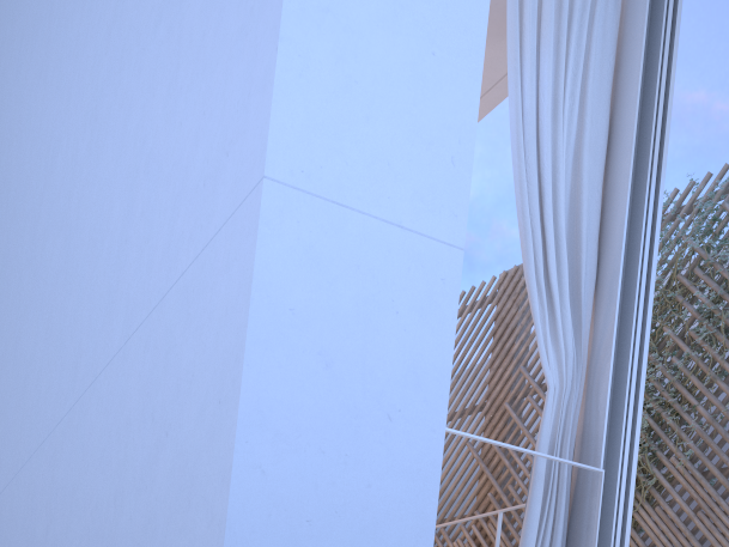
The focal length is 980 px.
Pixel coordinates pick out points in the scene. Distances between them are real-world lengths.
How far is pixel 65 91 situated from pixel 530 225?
1864mm

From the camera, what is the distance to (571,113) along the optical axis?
13.0 feet

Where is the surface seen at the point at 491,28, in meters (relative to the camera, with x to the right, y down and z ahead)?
(0.50, -0.88, 4.62)

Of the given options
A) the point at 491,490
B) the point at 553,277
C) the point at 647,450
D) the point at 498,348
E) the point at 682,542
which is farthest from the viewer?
the point at 498,348

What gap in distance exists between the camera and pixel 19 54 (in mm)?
3491

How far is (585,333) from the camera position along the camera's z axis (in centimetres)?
368

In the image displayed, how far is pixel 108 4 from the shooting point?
188 cm

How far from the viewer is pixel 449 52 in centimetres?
101

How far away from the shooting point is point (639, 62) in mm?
3985

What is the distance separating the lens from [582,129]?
3.93m

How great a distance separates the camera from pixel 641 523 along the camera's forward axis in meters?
5.44

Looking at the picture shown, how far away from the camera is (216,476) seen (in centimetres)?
82

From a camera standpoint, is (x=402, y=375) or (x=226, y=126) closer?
(x=402, y=375)

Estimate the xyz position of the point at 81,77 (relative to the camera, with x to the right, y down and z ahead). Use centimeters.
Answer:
(-50, -32, 204)

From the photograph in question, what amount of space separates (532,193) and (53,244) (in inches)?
80.8

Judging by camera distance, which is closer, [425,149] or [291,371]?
[291,371]

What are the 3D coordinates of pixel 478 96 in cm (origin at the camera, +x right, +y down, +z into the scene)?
(10, -14, 101)

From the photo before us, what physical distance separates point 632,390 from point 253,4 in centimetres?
279

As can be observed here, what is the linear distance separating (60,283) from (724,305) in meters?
4.62

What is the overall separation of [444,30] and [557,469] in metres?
2.63

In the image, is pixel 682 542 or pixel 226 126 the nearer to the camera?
pixel 226 126

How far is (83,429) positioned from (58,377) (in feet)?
1.04

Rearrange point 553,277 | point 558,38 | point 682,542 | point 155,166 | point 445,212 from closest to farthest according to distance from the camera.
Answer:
point 445,212 < point 155,166 < point 553,277 < point 558,38 < point 682,542
